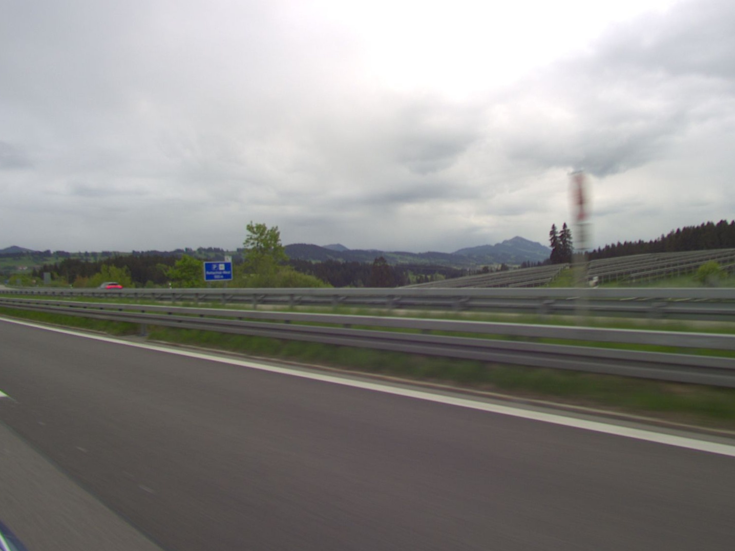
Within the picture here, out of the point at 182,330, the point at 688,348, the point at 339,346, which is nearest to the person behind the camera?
the point at 688,348

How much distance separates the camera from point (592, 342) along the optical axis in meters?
6.80

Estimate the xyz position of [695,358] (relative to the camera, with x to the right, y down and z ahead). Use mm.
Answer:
(3591, 883, 5351)

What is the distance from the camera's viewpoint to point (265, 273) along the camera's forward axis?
59414 millimetres

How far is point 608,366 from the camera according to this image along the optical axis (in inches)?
238

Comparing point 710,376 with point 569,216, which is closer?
point 710,376

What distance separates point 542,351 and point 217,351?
25.7ft

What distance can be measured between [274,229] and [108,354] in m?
57.7

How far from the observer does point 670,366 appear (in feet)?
18.3

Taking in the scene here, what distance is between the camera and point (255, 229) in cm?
6894

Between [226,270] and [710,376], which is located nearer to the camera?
[710,376]

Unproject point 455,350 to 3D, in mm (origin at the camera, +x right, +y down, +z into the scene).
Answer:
(1346, 1106, 7675)

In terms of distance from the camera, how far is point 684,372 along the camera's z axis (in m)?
5.48

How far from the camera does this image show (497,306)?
413 inches

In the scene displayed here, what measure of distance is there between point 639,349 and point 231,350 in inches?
335

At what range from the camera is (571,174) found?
7.64 metres

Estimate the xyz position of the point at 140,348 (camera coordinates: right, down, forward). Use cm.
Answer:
(-576, 182, 1345)

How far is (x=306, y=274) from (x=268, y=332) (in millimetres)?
47606

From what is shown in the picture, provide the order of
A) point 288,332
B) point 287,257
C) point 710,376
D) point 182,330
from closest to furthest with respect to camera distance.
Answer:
point 710,376, point 288,332, point 182,330, point 287,257

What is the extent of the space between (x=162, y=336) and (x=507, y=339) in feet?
34.0

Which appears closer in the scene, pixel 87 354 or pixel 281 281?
pixel 87 354

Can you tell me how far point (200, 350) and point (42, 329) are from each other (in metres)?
12.5

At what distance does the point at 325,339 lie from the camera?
9823mm
